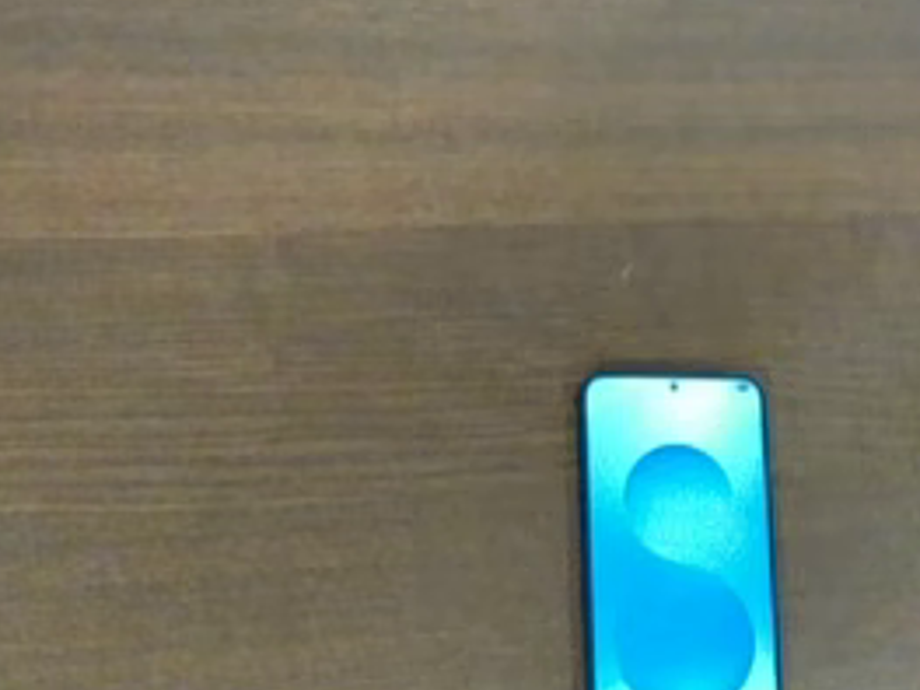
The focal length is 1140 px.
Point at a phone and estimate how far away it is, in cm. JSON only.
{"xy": [680, 565], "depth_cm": 43.5}
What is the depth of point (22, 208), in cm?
42.8
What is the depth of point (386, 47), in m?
0.46
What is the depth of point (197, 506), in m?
0.42
